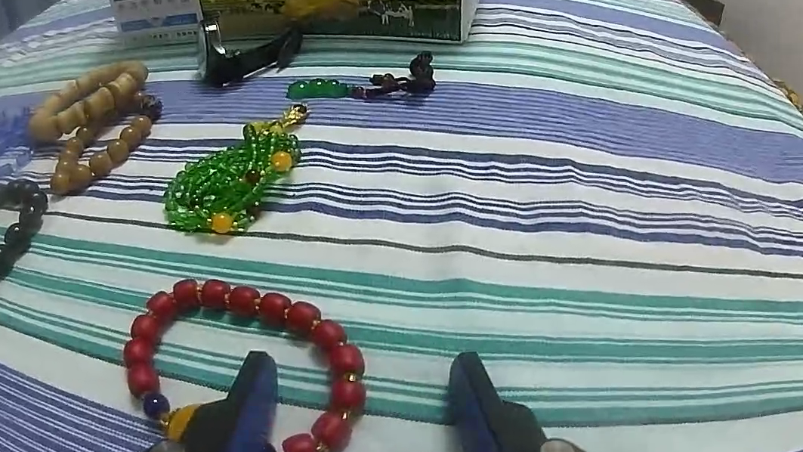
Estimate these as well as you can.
When the green beaded ornament at pixel (227, 185) is dragged toward the photo's centre, which side of it trails, left or right? Left
Where should a text box go to avoid covering the green beaded ornament at pixel (227, 185), left or right? Right
